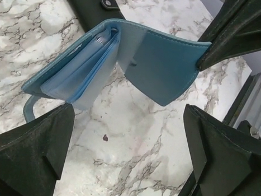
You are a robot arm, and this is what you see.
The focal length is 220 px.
the black snap wallet @ <91, 1> approach-axis distance ahead of gripper:
24.1 cm
the holder @ <158, 66> horizontal side vs hand:
Right
the black snap wallet @ <91, 1> horizontal offset from tool tip:
Left by 6.7 cm
fingertip plane to the holder @ <158, 66>:
4.9 cm
